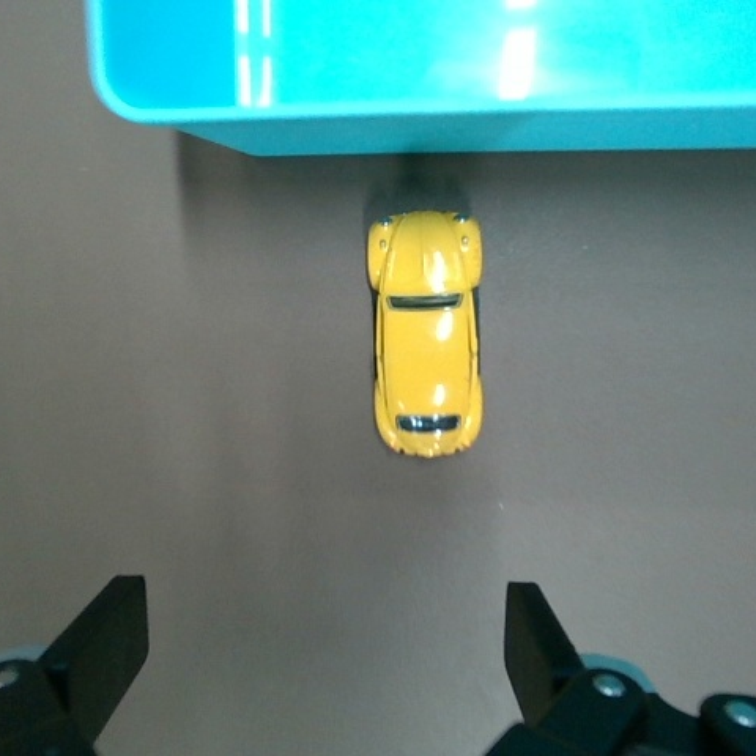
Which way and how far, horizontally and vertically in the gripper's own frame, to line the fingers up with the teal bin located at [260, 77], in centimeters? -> left by 3.5 centimeters, up by 18.6 centimeters
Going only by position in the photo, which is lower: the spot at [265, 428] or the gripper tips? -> the gripper tips
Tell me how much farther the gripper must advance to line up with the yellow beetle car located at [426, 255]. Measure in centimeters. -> 9.0 centimeters
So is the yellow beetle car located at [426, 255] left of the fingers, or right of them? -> right
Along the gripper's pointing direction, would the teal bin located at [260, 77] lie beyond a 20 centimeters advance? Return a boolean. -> false
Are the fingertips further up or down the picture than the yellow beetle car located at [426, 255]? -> down
